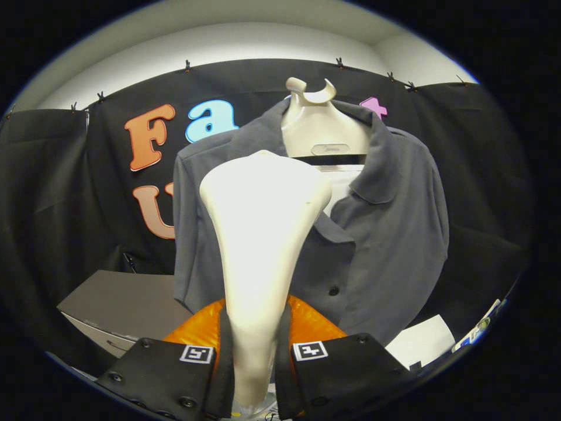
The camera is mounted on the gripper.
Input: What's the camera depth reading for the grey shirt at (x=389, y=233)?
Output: 21.9 centimeters
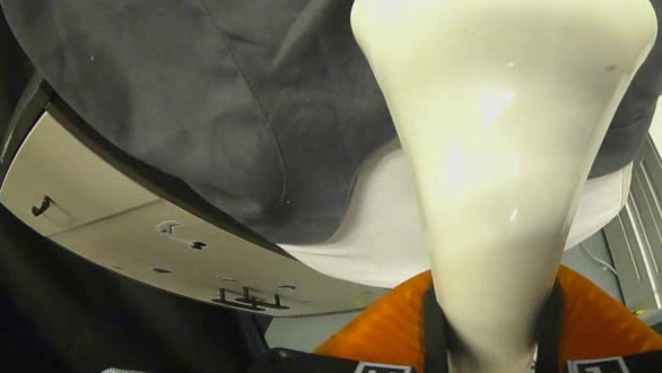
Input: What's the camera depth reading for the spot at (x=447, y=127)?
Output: 10.5 centimeters
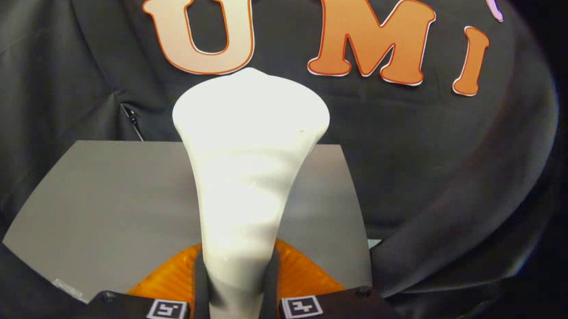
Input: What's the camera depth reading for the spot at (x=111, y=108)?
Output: 60.4 centimeters
